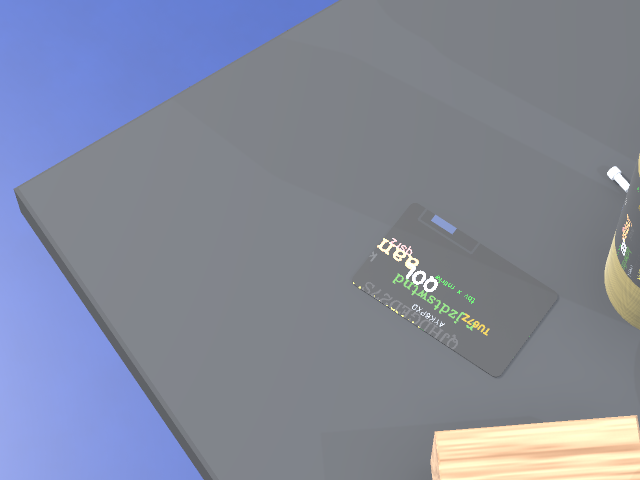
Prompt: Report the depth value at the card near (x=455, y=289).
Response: 37.2 inches.

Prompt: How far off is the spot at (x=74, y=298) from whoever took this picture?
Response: 67.0 inches.

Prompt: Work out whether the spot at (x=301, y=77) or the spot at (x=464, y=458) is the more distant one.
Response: The spot at (x=301, y=77).

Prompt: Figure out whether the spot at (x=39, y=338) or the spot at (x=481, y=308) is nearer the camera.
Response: The spot at (x=481, y=308).

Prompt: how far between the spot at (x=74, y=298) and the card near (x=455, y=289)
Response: 31.8 inches.

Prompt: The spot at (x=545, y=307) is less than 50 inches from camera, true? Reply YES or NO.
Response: YES.

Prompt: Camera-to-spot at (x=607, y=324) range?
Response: 36.9 inches.

